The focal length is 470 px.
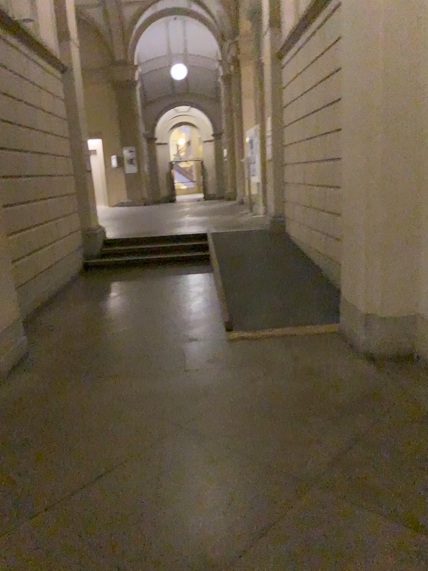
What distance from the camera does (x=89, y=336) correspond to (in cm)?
430

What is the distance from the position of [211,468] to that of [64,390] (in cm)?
138

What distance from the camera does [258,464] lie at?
2.29 m

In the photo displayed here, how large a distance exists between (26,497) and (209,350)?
1.90 m

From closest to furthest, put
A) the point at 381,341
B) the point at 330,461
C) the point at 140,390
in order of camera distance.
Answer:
1. the point at 330,461
2. the point at 140,390
3. the point at 381,341

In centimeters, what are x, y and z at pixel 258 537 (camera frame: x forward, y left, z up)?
(182, -18, -99)

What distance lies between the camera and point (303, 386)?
10.1ft

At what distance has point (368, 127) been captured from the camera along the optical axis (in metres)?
3.15

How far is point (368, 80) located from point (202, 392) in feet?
7.59

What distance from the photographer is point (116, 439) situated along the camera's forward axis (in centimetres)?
258

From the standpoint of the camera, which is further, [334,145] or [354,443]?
[334,145]

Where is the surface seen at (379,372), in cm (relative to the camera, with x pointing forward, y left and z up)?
(322, -113, -64)

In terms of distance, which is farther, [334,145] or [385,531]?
[334,145]

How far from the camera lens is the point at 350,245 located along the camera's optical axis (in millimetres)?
3447

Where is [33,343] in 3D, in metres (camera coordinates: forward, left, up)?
(4.23, 1.61, -0.57)

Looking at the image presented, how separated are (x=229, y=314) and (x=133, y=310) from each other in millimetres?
1165

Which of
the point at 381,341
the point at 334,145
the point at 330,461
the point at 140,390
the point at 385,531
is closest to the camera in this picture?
the point at 385,531

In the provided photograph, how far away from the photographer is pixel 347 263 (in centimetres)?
348

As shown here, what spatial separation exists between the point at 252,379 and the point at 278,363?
0.32 metres

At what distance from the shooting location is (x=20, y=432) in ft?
8.92

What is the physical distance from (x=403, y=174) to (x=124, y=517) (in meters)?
2.62

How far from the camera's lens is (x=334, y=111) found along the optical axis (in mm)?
4637

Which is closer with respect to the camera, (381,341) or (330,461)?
(330,461)
